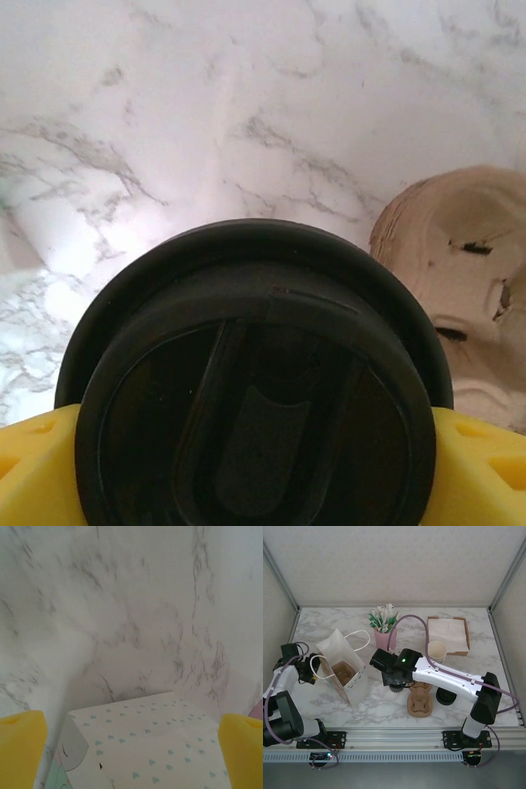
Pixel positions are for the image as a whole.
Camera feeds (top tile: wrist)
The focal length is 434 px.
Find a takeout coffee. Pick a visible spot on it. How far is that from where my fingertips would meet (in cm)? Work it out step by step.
Where the fingertips would meet: at (254, 430), depth ≈ 9.3 cm
Takeout coffee: at (252, 405), depth ≈ 7.7 cm
Ahead = object depth − fingertip depth = 7.7 − 9.3 = -1.6 cm
Right of the fingertips ≈ 0.0 cm
Down from the fingertips ≈ -1.1 cm
Distance = √(ahead² + right² + down²) = √((-1.6)² + 0.0² + (-1.1)²) = 1.9 cm
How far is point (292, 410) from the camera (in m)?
0.077
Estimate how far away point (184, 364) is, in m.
0.076
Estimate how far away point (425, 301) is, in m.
0.218
